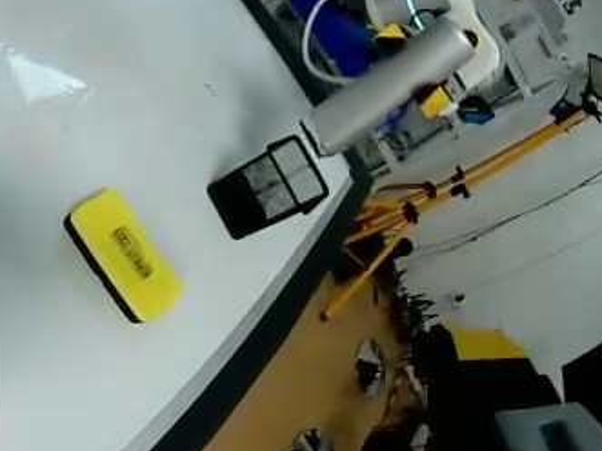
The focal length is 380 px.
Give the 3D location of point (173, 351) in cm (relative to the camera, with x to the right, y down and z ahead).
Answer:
(-10.7, 11.6, 31.7)

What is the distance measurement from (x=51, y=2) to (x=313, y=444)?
1.804 meters

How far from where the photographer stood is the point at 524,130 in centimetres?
187.0

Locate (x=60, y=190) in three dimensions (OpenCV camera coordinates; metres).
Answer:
(-0.196, -0.024, 0.271)

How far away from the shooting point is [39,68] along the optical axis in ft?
0.912

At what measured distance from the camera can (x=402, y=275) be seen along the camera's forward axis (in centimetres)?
283.0

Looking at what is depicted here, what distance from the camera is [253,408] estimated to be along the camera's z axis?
1.379 m

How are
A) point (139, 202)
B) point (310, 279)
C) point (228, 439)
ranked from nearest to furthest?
point (139, 202) < point (310, 279) < point (228, 439)

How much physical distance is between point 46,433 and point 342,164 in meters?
0.686

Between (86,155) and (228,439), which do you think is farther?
(228,439)

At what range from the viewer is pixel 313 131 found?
38.0 cm

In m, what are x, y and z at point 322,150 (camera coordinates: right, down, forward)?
(0.023, -0.075, 0.384)

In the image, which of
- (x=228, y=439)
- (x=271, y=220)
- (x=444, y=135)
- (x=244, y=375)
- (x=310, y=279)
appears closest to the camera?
(x=244, y=375)

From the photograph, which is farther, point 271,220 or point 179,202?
point 271,220

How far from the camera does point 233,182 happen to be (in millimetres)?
426

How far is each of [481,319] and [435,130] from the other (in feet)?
5.169

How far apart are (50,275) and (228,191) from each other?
0.737 ft

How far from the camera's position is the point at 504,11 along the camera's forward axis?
1.501 m

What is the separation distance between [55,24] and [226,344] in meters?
0.387

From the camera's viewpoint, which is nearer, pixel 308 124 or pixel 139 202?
pixel 139 202

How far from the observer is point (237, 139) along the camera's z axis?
19.82 inches

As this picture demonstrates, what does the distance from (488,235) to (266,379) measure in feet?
5.881

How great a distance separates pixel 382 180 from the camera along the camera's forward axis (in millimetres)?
2262
